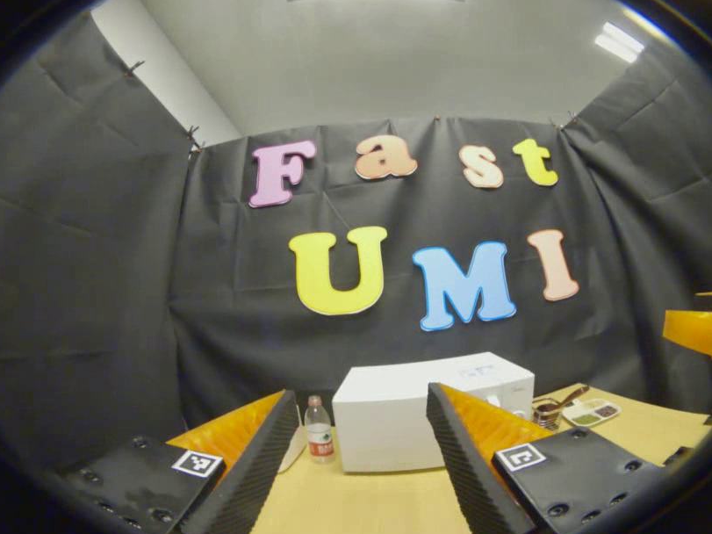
How far back from the lens is the surface at (508,133), in m?
1.198
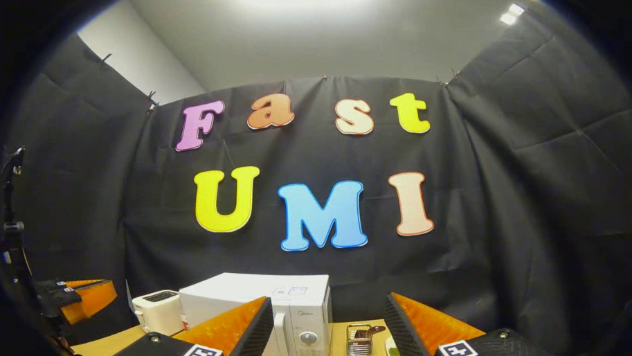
How far back from the lens is the surface at (455,224), in m?
0.794
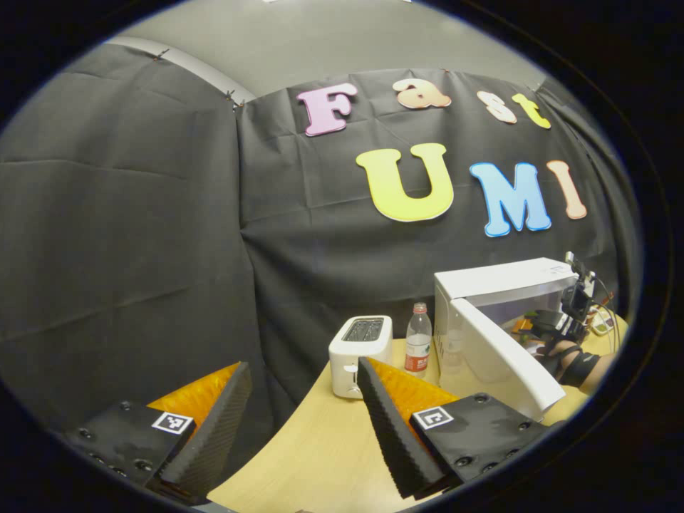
How far back from the lens is the surface at (229,392), in m?
0.089
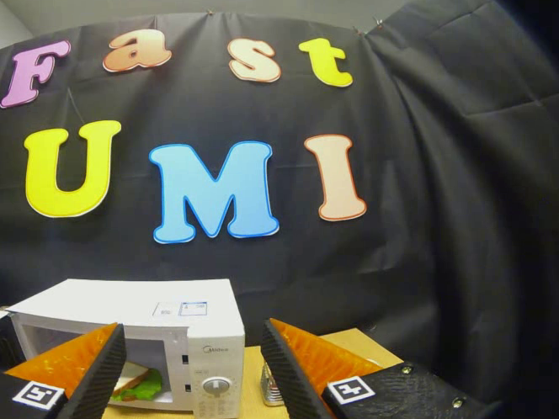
How far back from the lens is the surface at (29,283), in m?
0.496
